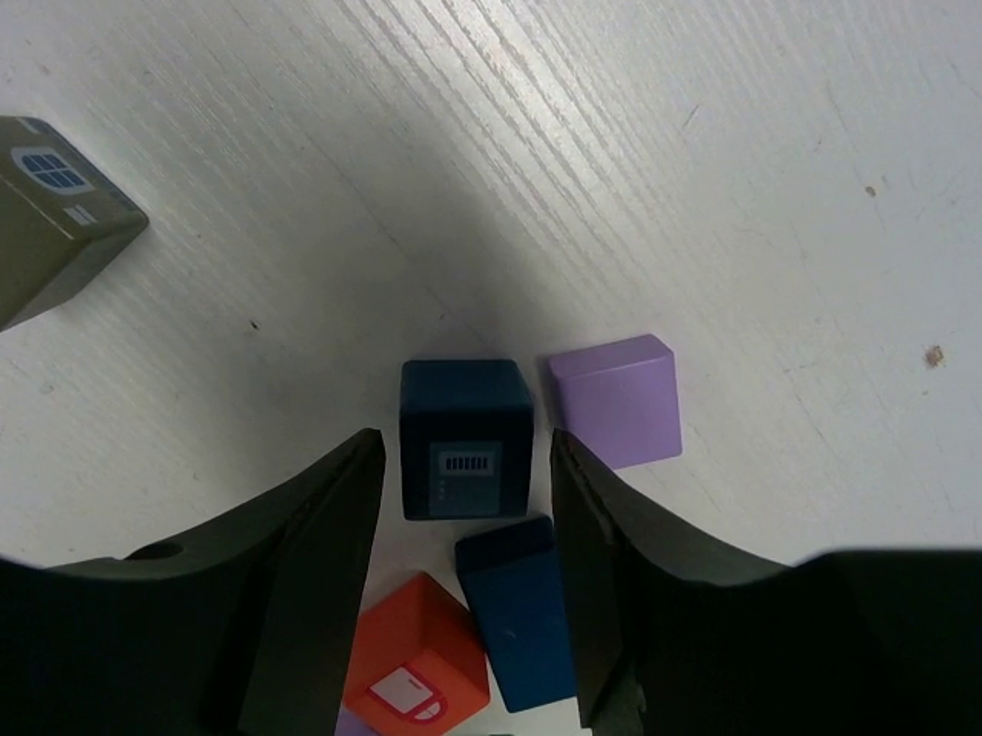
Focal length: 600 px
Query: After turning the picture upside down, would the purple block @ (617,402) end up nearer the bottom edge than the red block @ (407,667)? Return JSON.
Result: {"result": "yes"}
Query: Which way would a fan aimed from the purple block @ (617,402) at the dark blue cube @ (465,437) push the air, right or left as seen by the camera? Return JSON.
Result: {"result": "left"}
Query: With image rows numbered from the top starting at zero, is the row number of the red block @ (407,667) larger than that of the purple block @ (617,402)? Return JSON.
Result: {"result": "yes"}
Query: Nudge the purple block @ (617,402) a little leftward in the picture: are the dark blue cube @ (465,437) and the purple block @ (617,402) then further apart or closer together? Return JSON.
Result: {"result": "closer together"}
